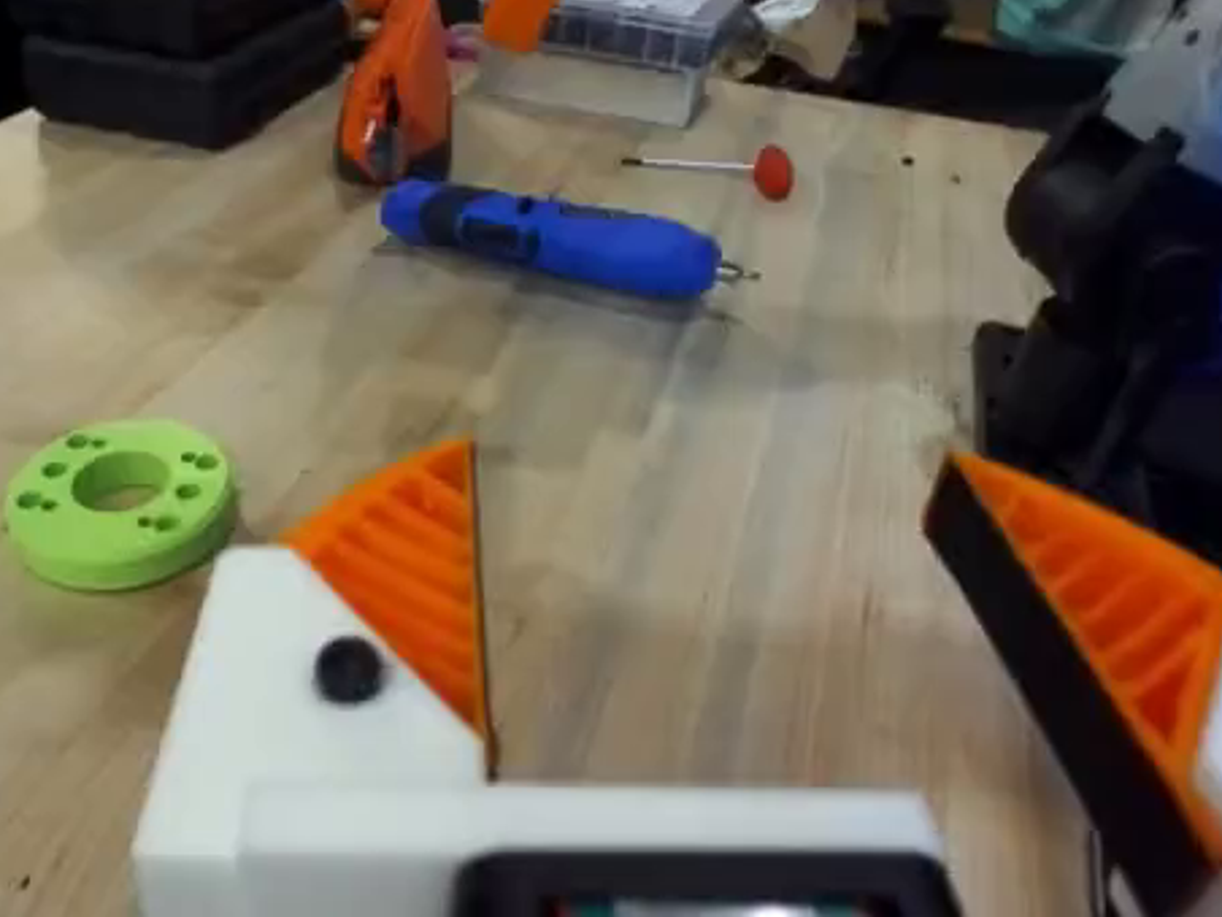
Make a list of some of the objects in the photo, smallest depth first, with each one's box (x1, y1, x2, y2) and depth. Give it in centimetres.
1. green plastic ring: [3, 419, 238, 592], 41.5 cm
2. blue electric screwdriver: [381, 179, 757, 300], 55.5 cm
3. black plastic case: [24, 0, 349, 149], 69.7 cm
4. orange tool: [622, 143, 795, 200], 71.6 cm

